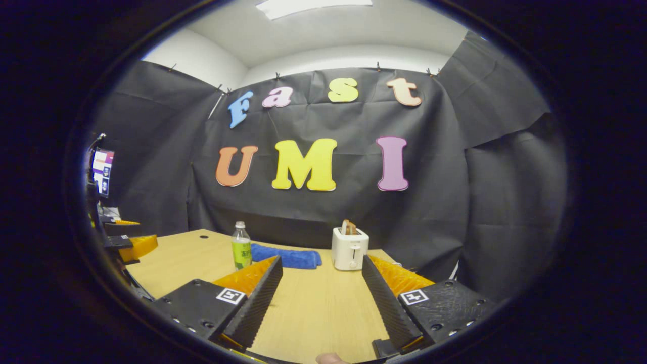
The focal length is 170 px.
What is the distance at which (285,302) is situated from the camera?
12.58 inches

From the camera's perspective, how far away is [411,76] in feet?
2.700

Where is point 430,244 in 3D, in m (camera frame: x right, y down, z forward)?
(0.528, 0.330, 0.631)

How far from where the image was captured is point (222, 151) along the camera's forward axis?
3.168ft

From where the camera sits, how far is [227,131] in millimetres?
1002

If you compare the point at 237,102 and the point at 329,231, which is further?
the point at 237,102

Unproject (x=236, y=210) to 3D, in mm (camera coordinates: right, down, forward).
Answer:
(-519, 165, 849)

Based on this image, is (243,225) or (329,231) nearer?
(243,225)

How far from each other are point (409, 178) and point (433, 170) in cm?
15.2

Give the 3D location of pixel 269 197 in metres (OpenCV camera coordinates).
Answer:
(-0.302, 0.071, 0.846)

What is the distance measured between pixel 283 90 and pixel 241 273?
4.312 ft

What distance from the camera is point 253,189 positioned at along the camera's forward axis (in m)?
0.866

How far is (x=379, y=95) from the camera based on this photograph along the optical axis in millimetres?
865

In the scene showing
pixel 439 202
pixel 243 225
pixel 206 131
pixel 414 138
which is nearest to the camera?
pixel 243 225

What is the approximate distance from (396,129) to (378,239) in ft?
2.193

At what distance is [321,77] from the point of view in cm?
98.9

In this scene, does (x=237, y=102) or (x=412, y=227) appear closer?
(x=412, y=227)

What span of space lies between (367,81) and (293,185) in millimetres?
975

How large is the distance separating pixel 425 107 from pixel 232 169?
4.232 ft

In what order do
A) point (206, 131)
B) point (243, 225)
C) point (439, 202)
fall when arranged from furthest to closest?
point (206, 131), point (439, 202), point (243, 225)

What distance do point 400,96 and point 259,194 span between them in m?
1.116

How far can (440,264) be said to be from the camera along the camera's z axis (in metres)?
0.571

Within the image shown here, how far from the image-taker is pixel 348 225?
25.34 inches
